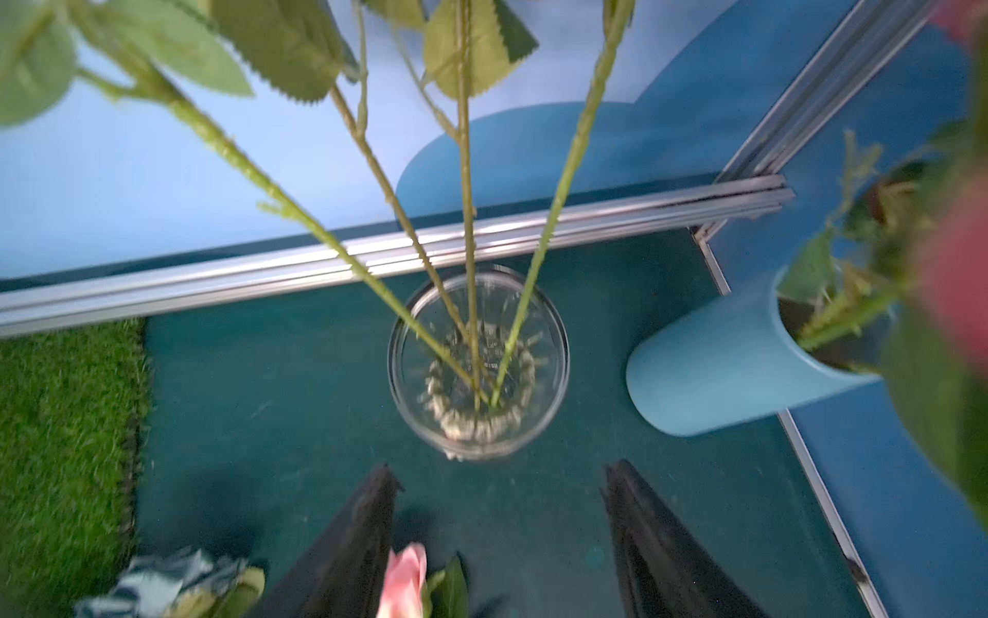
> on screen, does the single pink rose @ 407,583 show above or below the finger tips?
Below
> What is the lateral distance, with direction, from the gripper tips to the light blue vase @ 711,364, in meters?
Right by 0.161 meters
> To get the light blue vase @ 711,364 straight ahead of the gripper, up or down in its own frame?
Down
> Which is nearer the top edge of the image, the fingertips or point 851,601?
The fingertips
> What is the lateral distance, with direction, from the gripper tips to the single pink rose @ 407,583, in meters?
Left by 0.079 meters
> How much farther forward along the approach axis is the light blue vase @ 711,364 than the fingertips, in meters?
Roughly 0.154 meters
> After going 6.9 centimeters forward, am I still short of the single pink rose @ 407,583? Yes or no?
Yes
